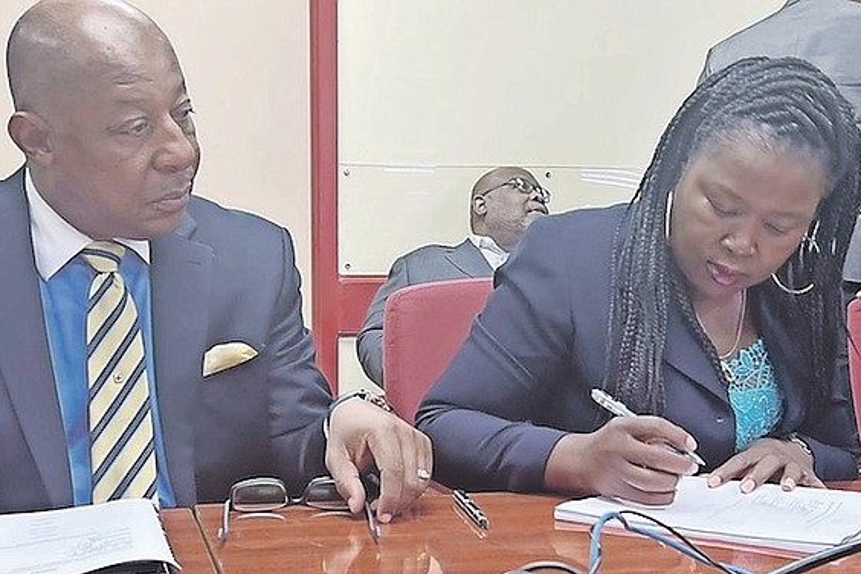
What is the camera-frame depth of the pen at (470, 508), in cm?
130.2
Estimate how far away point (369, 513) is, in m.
1.299
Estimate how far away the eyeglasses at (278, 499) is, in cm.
129.8
